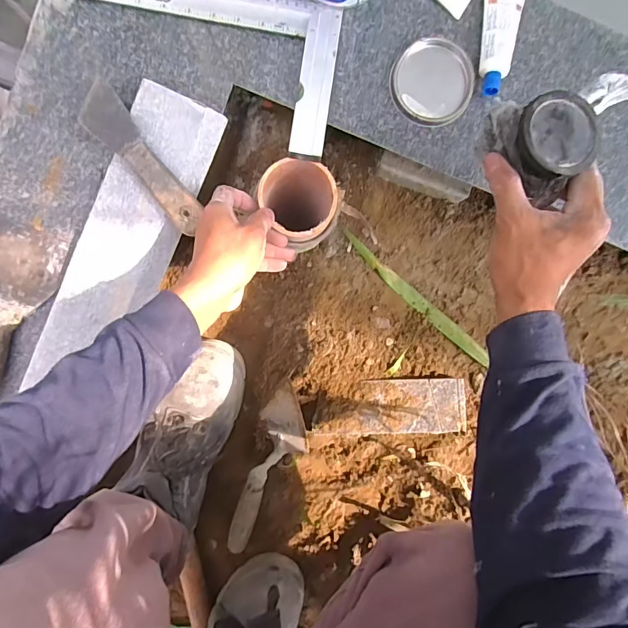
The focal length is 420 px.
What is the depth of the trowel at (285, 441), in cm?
53.9
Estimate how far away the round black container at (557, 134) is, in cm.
32.0
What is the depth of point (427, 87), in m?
0.44
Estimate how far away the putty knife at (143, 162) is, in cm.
42.0
